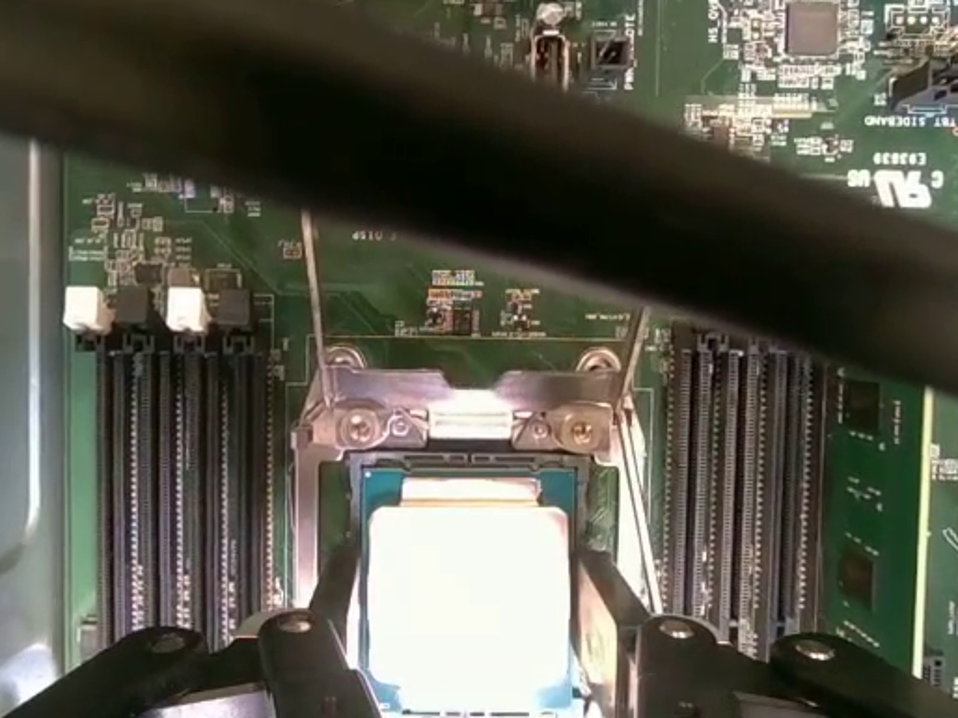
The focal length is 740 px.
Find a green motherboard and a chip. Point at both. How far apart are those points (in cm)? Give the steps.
Green motherboard: pixel (765, 41), depth ≈ 15.6 cm
Chip: pixel (813, 19), depth ≈ 15.5 cm
Offset in the image plane ≈ 1.1 cm
Depth offset = 15.6 − 15.5 = 0.1 cm
Straight-line distance = √(offset in the image plane² + depth offset²) = √(1.1² + 0.1²) = 1.1 cm
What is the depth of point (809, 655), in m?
0.097
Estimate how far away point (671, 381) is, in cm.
15.8
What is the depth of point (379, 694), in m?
0.158
